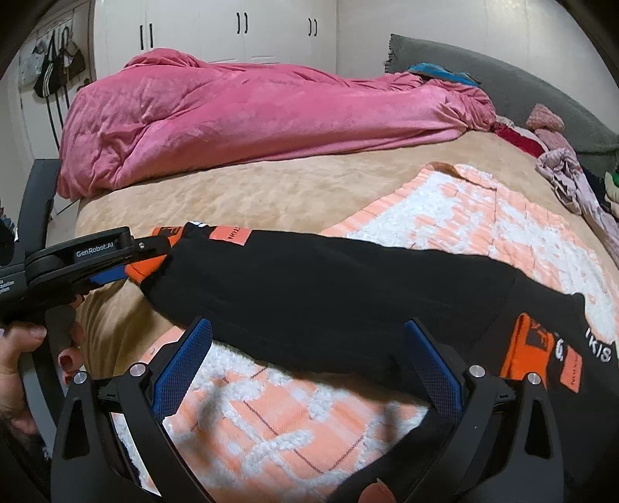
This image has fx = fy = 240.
Measured point to point, the surface at (330, 64) and the black garment near (329, 290) are 109.9 inches apart.
Between the mat near (271, 426) and the black garment near (329, 290), the lens is nearest to the mat.
Seen from the camera, of the surface at (420, 183) and the surface at (330, 64) the further one is the surface at (330, 64).
The distance from the camera to the surface at (237, 166) comes out to 15.5 inches.
